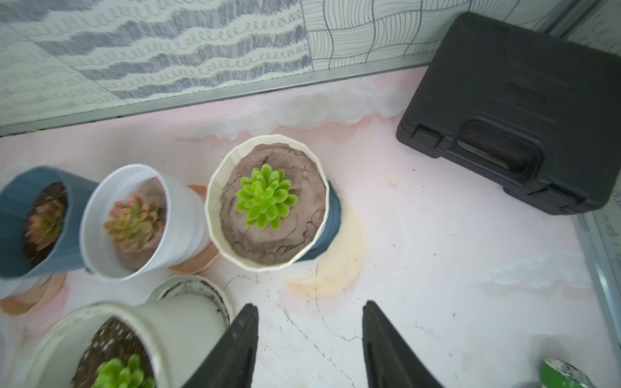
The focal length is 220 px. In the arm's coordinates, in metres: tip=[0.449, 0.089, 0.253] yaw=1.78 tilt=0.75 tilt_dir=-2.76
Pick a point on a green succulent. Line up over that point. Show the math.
Green succulent: at (266, 199)
Going straight down, the gripper lands at: (332, 272)
Gap right in the image ≈ -0.061 m
Gap up in the image ≈ 0.073 m
Image right, in the arm's axes = (cos(yaw), sin(yaw)) = (cos(1.78), sin(1.78)) = (-0.208, 0.978)
Image up, in the arm's axes = (-sin(yaw), cos(yaw)) = (-0.978, -0.208)
Move = gap right * image right + gap up * image up = -0.061 * (-0.208, 0.978) + 0.073 * (-0.978, -0.208) = (-0.059, -0.075) m
Target = tip + move = (0.449, 0.089) + (-0.059, -0.075) = (0.390, 0.014) m
Distance to move = sqrt((-0.059)^2 + (-0.075)^2) = 0.095 m
Lined up to begin with (within 0.02 m)? 0.095 >= 0.02, so no
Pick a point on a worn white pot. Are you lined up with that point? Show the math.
Worn white pot: at (184, 240)
Going straight down, the gripper lands at: (332, 272)
Gap right in the image ≈ -0.181 m
Gap up in the image ≈ 0.036 m
Image right, in the arm's axes = (cos(yaw), sin(yaw)) = (cos(1.78), sin(1.78)) = (-0.208, 0.978)
Image up, in the arm's axes = (-sin(yaw), cos(yaw)) = (-0.978, -0.208)
Move = gap right * image right + gap up * image up = -0.181 * (-0.208, 0.978) + 0.036 * (-0.978, -0.208) = (0.002, -0.185) m
Target = tip + move = (0.449, 0.089) + (0.002, -0.185) = (0.451, -0.096) m
Distance to move = sqrt(0.002^2 + (-0.185)^2) = 0.185 m
Lined up (within 0.02 m)? 0.185 >= 0.02, so no
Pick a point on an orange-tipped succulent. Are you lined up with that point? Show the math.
Orange-tipped succulent: at (134, 228)
Going straight down, the gripper lands at: (332, 272)
Gap right in the image ≈ -0.231 m
Gap up in the image ≈ 0.048 m
Image right, in the arm's axes = (cos(yaw), sin(yaw)) = (cos(1.78), sin(1.78)) = (-0.208, 0.978)
Image up, in the arm's axes = (-sin(yaw), cos(yaw)) = (-0.978, -0.208)
Move = gap right * image right + gap up * image up = -0.231 * (-0.208, 0.978) + 0.048 * (-0.978, -0.208) = (0.001, -0.236) m
Target = tip + move = (0.449, 0.089) + (0.001, -0.236) = (0.450, -0.147) m
Distance to move = sqrt(0.001^2 + (-0.236)^2) = 0.236 m
Lined up (within 0.02 m)? 0.236 >= 0.02, so no
